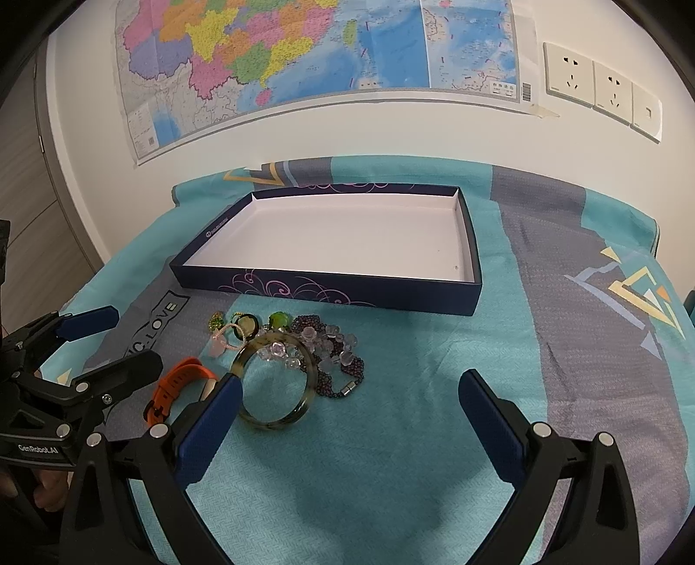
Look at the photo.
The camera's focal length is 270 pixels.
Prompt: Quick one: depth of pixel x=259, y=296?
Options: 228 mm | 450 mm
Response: 228 mm

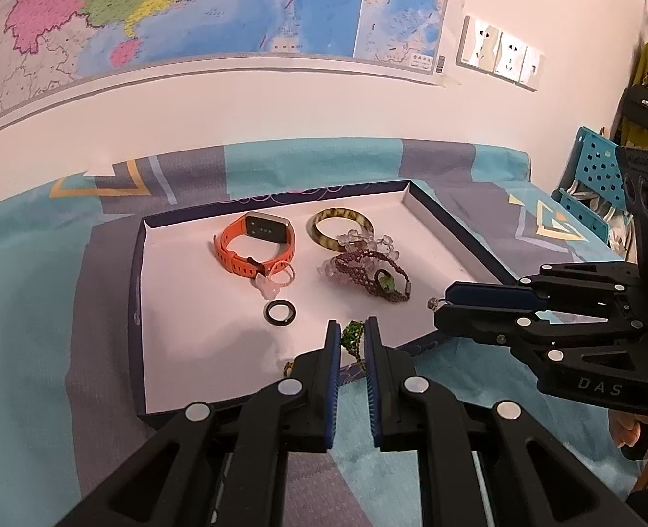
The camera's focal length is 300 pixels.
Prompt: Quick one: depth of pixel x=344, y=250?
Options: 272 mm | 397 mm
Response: 272 mm

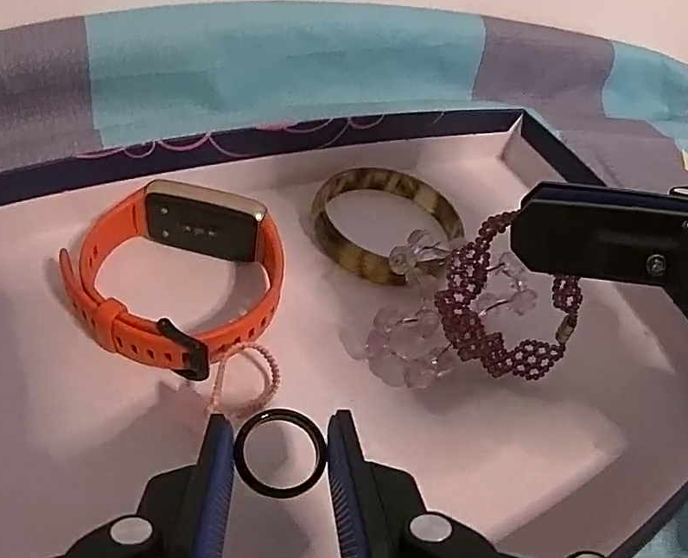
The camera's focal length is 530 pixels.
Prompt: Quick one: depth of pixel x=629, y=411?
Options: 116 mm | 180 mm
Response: 180 mm

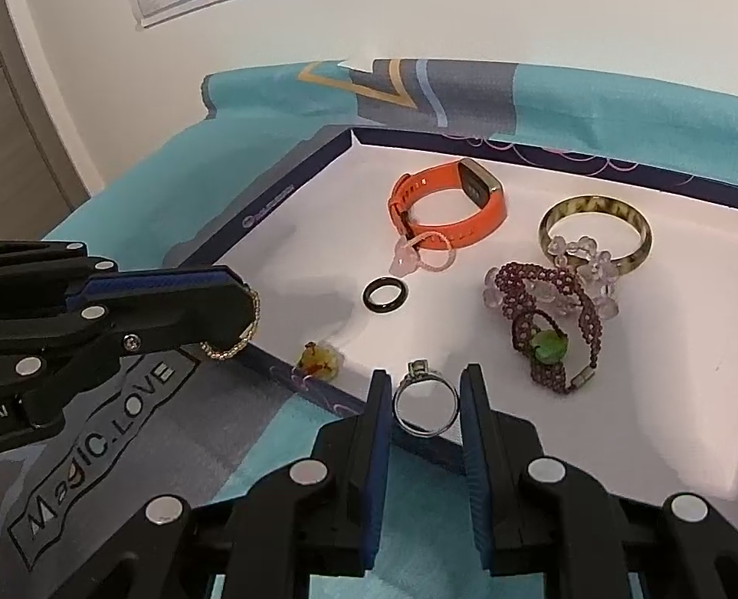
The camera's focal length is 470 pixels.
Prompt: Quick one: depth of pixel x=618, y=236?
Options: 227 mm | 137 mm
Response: 227 mm

